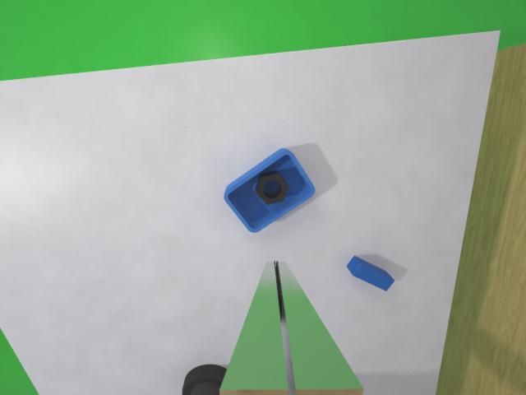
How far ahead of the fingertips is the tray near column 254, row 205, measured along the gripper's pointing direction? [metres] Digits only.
0.192
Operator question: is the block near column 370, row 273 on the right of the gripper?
yep
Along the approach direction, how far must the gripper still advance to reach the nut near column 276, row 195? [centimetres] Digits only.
18.1
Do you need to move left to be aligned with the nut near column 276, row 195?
nope
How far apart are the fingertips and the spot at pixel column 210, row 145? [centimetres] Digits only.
21.3
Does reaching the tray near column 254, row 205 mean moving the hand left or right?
left
